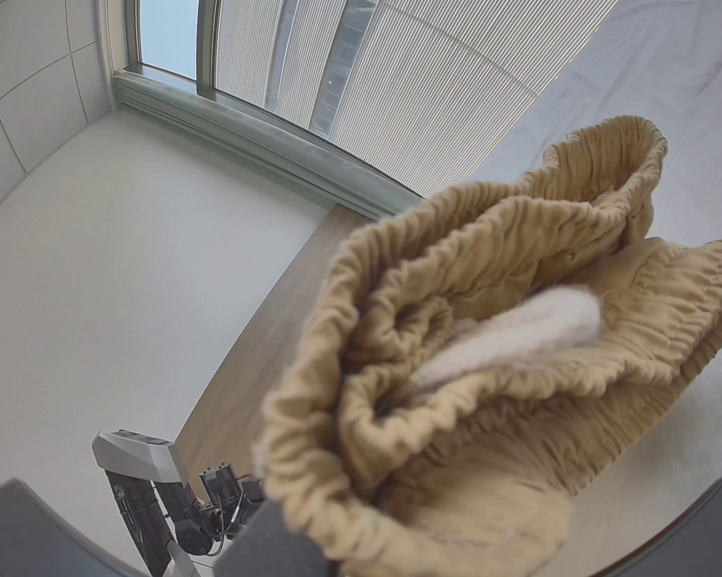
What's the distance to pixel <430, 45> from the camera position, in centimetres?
74.3 cm

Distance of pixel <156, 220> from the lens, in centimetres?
110.5 cm

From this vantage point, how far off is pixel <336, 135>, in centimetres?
125.5 cm

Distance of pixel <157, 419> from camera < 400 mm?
No

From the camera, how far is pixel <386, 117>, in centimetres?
106.8 cm

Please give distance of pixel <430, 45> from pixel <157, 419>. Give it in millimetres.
1788 mm

